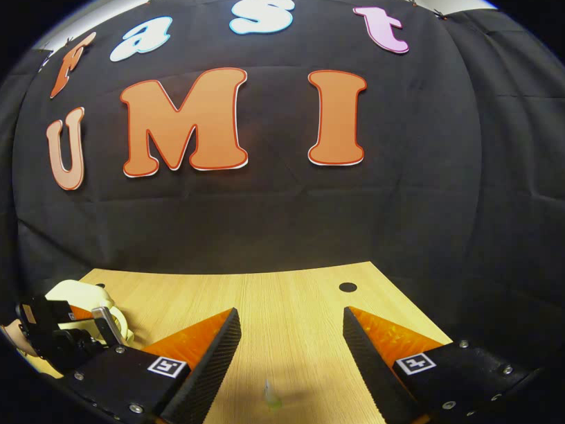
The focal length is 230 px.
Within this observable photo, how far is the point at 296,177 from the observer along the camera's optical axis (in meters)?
0.570

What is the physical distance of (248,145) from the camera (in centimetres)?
51.7

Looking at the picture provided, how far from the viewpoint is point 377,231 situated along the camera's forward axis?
0.678 m

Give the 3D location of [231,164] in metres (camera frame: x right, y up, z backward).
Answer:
(-0.126, 0.133, -0.527)

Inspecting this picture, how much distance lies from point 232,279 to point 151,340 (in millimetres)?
335

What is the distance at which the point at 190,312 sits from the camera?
482 mm

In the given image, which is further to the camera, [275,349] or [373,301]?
[373,301]

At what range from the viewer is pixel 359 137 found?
1.805ft

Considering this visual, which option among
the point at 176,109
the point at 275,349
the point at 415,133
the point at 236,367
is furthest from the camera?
the point at 415,133

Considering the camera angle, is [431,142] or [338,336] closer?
[338,336]

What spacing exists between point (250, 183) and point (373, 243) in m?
0.460

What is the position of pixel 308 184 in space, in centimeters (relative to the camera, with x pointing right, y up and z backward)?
(6.9, 8.3, -58.3)

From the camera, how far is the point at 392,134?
0.559 m

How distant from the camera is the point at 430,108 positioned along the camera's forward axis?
1.750ft

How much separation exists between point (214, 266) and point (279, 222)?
25.9 cm

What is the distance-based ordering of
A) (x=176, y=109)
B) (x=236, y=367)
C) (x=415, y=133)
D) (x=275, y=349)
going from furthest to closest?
(x=415, y=133)
(x=176, y=109)
(x=275, y=349)
(x=236, y=367)

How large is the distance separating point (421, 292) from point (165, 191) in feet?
3.286

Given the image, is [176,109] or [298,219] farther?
[298,219]

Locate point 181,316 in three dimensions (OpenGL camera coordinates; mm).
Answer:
(-255, -299, -459)

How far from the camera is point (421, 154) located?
1.947ft

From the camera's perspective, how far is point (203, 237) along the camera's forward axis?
60.3 centimetres

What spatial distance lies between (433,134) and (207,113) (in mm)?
690

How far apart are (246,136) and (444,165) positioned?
2.063 ft
